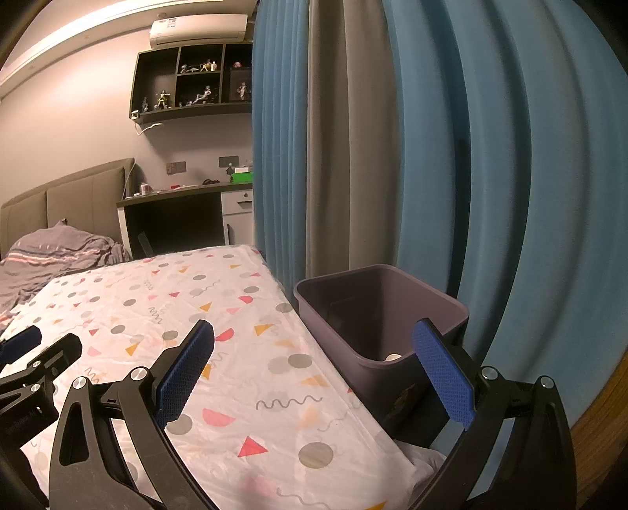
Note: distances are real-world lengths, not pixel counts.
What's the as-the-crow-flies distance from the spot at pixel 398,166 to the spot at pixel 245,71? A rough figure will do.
70 inches
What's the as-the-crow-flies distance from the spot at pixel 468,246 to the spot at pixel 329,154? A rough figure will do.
15 inches
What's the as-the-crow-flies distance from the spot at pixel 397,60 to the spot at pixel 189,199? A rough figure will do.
61 inches
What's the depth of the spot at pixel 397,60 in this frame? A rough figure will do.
14 inches
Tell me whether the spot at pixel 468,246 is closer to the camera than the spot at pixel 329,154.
Yes
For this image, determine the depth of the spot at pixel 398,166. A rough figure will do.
18 inches
